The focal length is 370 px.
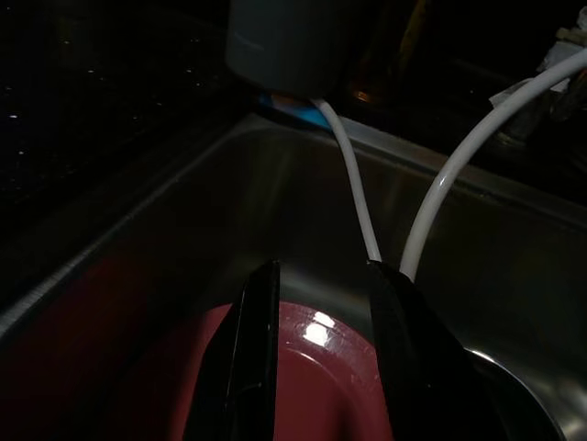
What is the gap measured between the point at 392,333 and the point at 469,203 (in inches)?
12.22

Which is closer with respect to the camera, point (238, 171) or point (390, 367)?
point (390, 367)

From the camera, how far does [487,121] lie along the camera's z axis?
0.787 ft

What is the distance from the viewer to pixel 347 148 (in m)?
0.343

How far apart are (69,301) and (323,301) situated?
29.0 centimetres

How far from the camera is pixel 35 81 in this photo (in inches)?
8.91

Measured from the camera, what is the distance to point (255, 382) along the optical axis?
67 mm

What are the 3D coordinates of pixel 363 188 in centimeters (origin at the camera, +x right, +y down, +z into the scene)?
(7.0, -2.1, 36.6)

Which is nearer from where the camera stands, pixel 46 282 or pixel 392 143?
pixel 46 282

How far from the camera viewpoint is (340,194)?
1.204 feet

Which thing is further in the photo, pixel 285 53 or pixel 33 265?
pixel 285 53

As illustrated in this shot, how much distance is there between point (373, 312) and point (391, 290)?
1.0cm

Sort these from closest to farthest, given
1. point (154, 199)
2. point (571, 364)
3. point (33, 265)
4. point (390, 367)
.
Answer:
point (390, 367) < point (33, 265) < point (154, 199) < point (571, 364)

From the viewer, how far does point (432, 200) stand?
234 mm

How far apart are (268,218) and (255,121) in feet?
0.317

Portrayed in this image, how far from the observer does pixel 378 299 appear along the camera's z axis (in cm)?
9.6

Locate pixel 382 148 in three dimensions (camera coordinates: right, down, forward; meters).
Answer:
(0.086, -0.059, 0.356)

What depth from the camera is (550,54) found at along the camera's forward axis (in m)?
0.340

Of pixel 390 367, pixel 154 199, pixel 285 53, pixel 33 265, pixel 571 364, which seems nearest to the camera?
pixel 390 367

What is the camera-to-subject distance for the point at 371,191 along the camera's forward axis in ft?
1.198

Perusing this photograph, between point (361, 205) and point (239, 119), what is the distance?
13.6 cm

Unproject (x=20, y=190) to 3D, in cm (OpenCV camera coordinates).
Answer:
(-11.5, -0.8, 15.6)

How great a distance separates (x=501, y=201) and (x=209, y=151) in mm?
276
